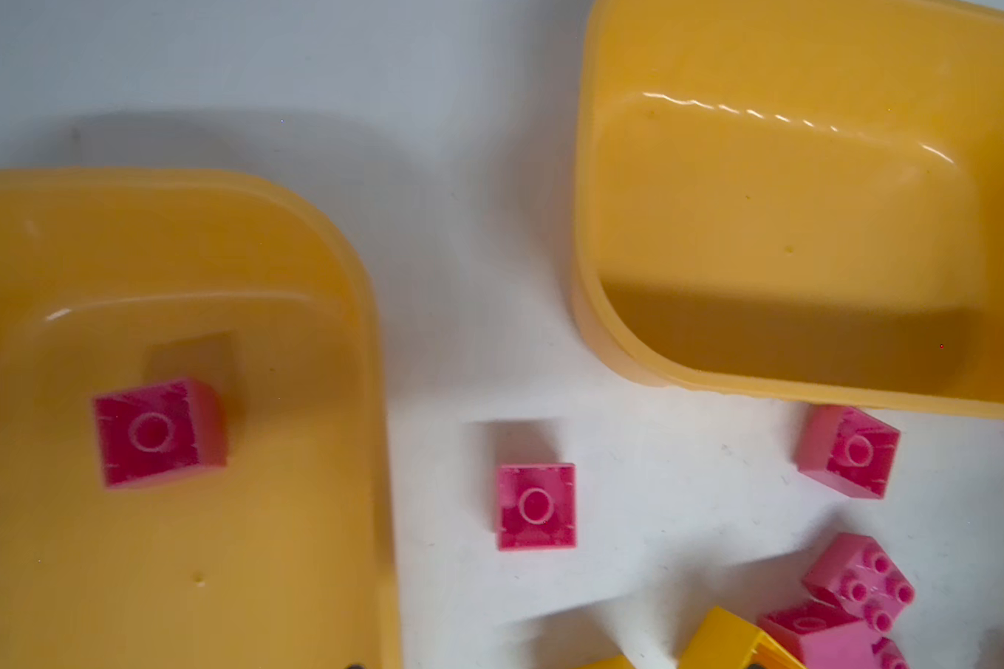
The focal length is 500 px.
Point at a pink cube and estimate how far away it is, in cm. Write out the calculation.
Position in the image: (156, 423)
Endpoints: (151, 386), (169, 480)
Size in pixels = √((169 − 151)² + (480 − 386)²) = 96 px
True size ≈ 3.3 cm
Depth = focal length × true size ÷ size in pixels = 500 × 3.3 ÷ 96 = 17.2 cm
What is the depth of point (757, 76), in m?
0.24
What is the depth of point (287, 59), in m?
0.23
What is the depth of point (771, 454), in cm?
24.2
